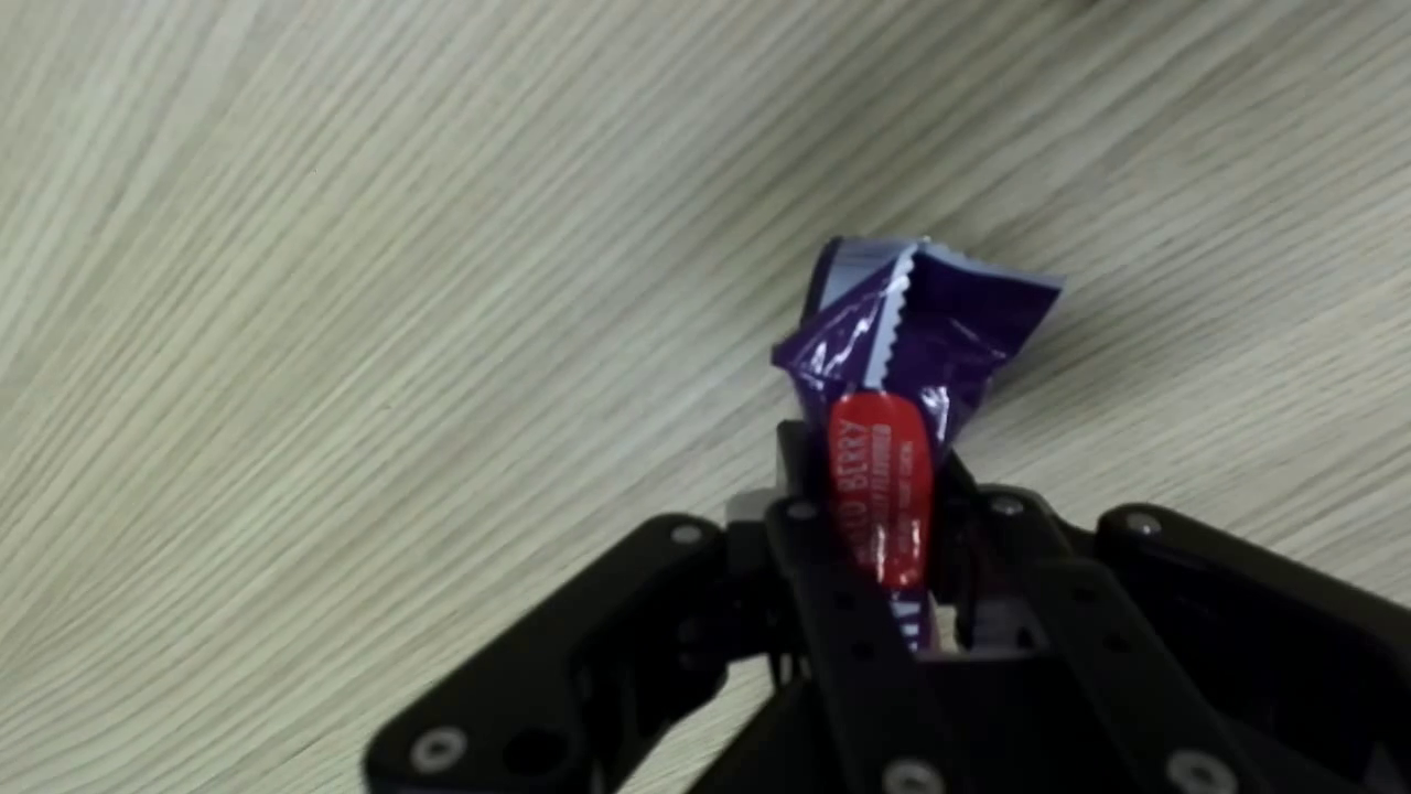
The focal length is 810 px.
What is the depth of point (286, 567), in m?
0.24
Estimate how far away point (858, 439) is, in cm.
14.0
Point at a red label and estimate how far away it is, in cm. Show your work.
Position in the image: (879, 450)
Edges: (832, 490), (930, 490)
Apparent size = 930 − 832 = 98 px
Real size ≈ 1.7 cm
Distance from the camera = focal length × real size ÷ apparent size = 810 × 1.7 ÷ 98 = 14.1 cm
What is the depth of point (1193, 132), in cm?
15.5
